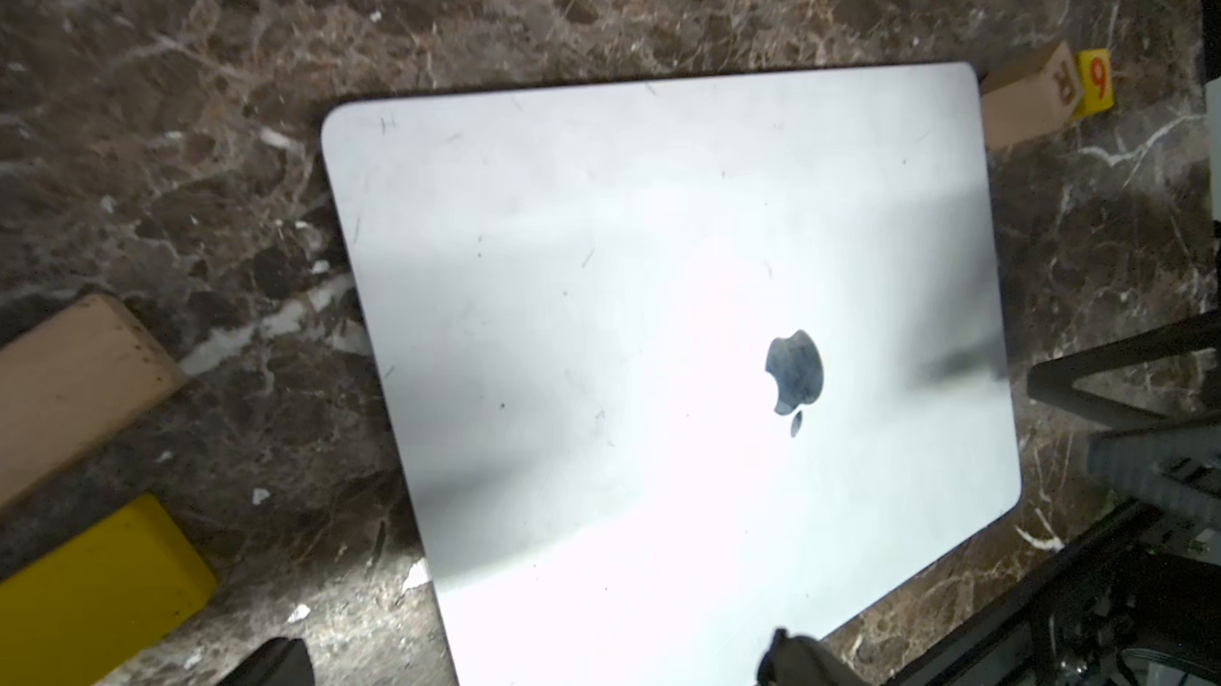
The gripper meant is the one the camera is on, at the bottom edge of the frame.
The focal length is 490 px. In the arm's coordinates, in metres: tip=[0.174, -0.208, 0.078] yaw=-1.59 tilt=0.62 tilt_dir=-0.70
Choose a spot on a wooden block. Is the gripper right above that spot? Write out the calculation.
Wooden block: pixel (1, 424)
Where the gripper would land: (453, 551)
Error right in the picture ~ -0.101 m
Error up in the picture ~ 0.041 m
Picture right, in the arm's axes = (cos(yaw), sin(yaw)) = (cos(-1.59), sin(-1.59)) = (-0.019, -1.000)
Picture up, in the arm's axes = (-sin(yaw), cos(yaw)) = (1.000, -0.019)
Move = error right * picture right + error up * picture up = -0.101 * (-0.019, -1.000) + 0.041 * (1.000, -0.019) = (0.043, 0.100) m
Target = tip + move = (0.174, -0.208) + (0.043, 0.100) = (0.217, -0.108) m
Distance to move = sqrt(0.043**2 + 0.100**2) = 0.109 m
Lined up (within 0.02 m)? 0.109 >= 0.02, so no
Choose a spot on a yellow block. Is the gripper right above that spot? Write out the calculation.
Yellow block: pixel (23, 637)
Where the gripper would land: (453, 551)
Error right in the picture ~ -0.097 m
Error up in the picture ~ -0.002 m
Picture right, in the arm's axes = (cos(yaw), sin(yaw)) = (cos(-1.59), sin(-1.59)) = (-0.019, -1.000)
Picture up, in the arm's axes = (-sin(yaw), cos(yaw)) = (1.000, -0.019)
Move = error right * picture right + error up * picture up = -0.097 * (-0.019, -1.000) + (-0.002) * (1.000, -0.019) = (0.000, 0.097) m
Target = tip + move = (0.174, -0.208) + (0.000, 0.097) = (0.174, -0.111) m
Distance to move = sqrt(0.000**2 + 0.097**2) = 0.097 m
Lined up (within 0.02 m)? 0.097 >= 0.02, so no
